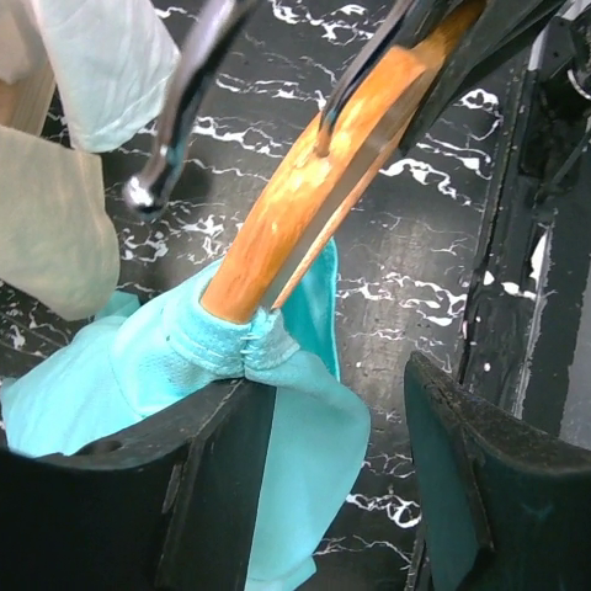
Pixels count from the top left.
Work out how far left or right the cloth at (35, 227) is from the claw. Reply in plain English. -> 15.7 centimetres left or so.
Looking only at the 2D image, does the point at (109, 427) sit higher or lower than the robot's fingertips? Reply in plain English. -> In the 2D image, the point at (109, 427) appears lower than the robot's fingertips.
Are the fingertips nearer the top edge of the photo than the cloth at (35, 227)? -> No.
